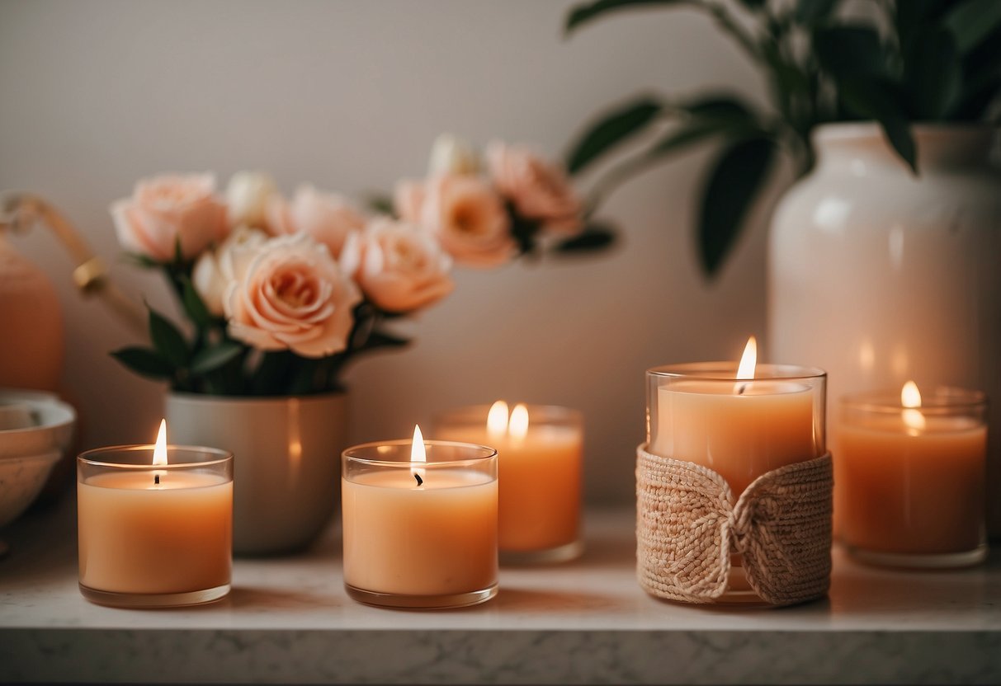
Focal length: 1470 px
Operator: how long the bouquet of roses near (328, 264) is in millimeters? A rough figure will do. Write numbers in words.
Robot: Two hundred sixty-four millimetres
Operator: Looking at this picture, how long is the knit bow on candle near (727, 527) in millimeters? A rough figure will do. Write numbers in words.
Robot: Ninety-two millimetres
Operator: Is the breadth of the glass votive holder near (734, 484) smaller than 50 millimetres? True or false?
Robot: False
